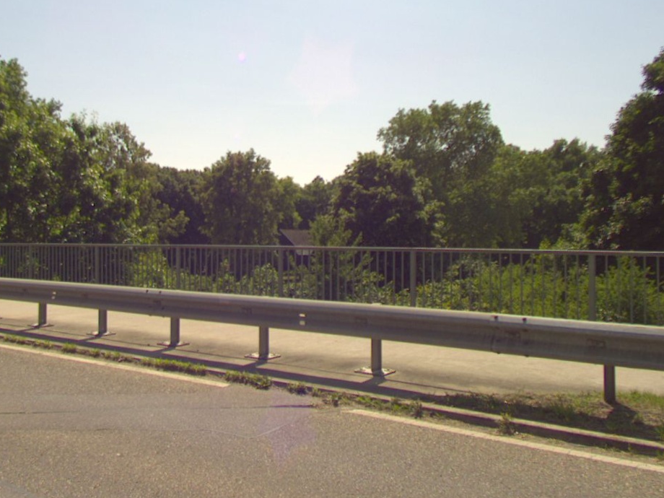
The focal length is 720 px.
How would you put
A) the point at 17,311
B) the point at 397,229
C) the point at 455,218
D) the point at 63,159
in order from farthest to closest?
1. the point at 455,218
2. the point at 397,229
3. the point at 63,159
4. the point at 17,311

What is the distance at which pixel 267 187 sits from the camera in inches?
2912

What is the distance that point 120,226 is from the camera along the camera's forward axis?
24057mm

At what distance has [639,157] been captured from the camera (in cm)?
3428

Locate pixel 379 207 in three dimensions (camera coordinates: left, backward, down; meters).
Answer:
(-2.83, -45.55, -2.54)

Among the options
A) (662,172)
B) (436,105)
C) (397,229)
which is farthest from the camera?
(436,105)

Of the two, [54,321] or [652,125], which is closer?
[54,321]

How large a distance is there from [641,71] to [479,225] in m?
37.1

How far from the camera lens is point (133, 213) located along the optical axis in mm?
26811

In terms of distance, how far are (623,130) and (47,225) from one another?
2653cm

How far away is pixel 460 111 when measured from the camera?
77.7m

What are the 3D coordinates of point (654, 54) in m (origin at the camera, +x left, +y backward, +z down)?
(-15.11, -36.65, -9.04)

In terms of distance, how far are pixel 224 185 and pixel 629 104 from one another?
43.8m

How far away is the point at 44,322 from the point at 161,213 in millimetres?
58604

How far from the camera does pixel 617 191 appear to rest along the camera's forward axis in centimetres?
3509

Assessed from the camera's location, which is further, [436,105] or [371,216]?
[436,105]

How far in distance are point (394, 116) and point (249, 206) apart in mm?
19019

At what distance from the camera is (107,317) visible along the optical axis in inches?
409

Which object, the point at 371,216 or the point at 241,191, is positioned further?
the point at 241,191

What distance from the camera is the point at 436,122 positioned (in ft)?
254

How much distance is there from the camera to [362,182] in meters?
47.8

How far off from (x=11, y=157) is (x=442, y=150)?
200ft

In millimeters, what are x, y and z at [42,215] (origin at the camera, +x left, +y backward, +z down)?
(9715, -23018, -1077)
